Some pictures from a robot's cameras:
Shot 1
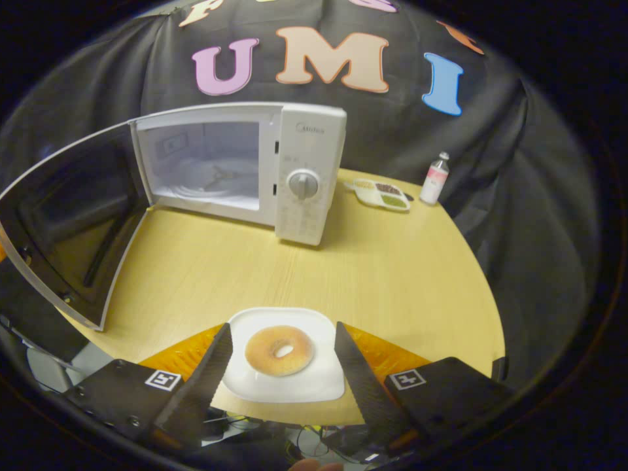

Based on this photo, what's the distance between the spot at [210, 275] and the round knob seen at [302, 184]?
20.6 cm.
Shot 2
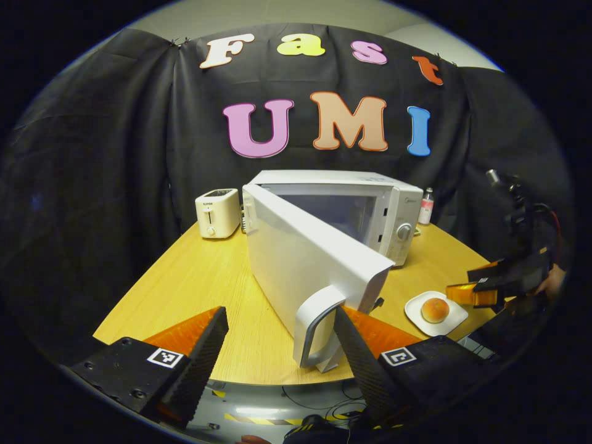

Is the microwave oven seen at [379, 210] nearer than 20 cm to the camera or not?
No.
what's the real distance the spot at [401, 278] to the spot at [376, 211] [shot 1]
23.4 cm.
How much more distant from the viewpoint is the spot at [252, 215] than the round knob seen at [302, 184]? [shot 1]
8.9 cm.
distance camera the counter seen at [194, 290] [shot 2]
36.5 cm.
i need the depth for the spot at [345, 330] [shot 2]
11.7 cm.
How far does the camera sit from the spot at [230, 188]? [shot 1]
40.9 cm.
